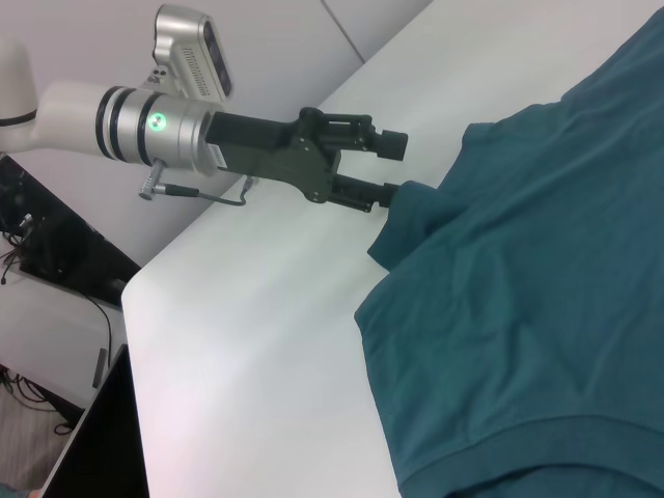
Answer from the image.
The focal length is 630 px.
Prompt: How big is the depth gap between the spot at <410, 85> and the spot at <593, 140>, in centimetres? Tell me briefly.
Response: 24.2 centimetres.

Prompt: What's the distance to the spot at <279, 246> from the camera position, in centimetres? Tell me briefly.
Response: I'd estimate 61.1 centimetres.

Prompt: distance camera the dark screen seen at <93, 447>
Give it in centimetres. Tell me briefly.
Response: That's 67.7 centimetres.

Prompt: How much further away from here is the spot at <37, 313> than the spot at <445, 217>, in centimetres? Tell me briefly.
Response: The spot at <37, 313> is 110.6 centimetres farther back.

